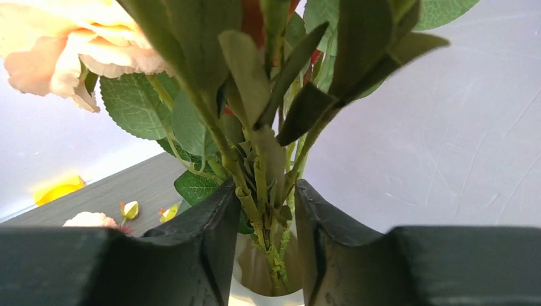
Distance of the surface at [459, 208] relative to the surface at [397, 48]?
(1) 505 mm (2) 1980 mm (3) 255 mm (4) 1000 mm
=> 3
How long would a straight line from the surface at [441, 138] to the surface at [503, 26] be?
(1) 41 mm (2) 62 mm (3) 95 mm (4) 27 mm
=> 3
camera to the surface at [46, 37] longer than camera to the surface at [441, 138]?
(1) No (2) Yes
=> 1
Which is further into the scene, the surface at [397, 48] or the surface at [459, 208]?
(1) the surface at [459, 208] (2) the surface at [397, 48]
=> 1
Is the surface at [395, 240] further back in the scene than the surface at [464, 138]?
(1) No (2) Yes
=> 1
